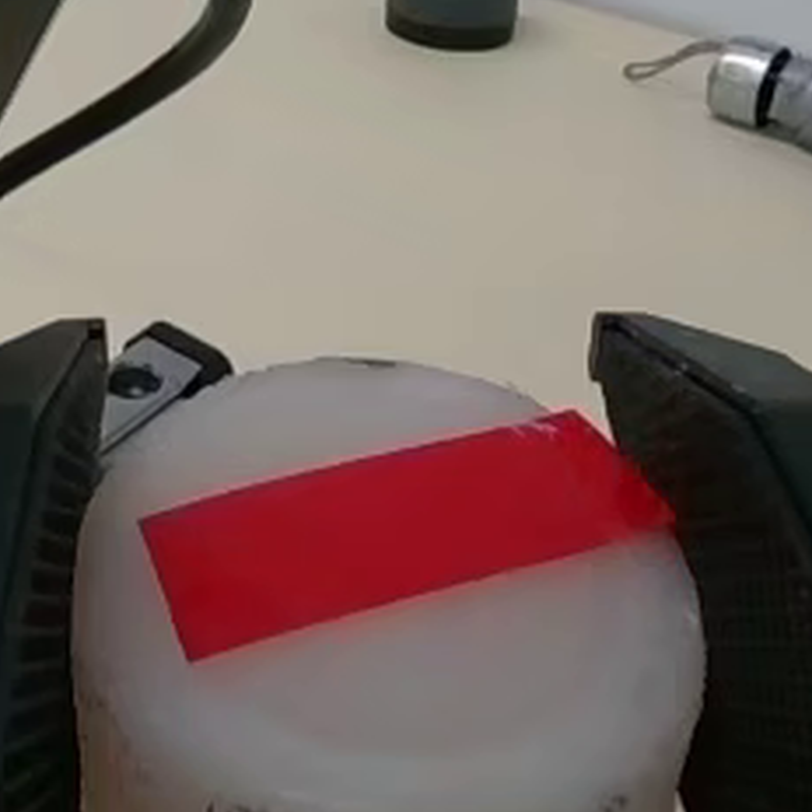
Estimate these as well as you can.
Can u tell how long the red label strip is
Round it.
3 centimeters
